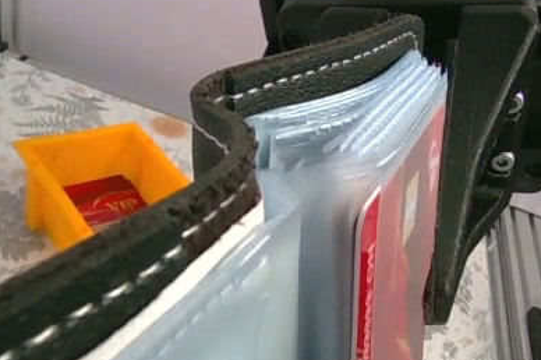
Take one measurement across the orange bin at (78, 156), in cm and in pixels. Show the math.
Actual size ~ 12.9 cm
Edge pixels: (25, 203), (151, 138)
Apparent size = sqrt((151 - 25)**2 + (203 - 138)**2) = 142 px
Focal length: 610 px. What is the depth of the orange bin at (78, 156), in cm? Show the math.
Distance from the camera = focal length * actual size / apparent size = 610 * 12.9 / 142 = 55.4 cm
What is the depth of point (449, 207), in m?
0.138
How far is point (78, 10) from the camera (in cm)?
77.5
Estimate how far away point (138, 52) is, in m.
0.798
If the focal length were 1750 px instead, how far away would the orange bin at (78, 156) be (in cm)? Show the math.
Distance from the camera = focal length * actual size / apparent size = 1750 * 12.9 / 142 = 159.0 cm
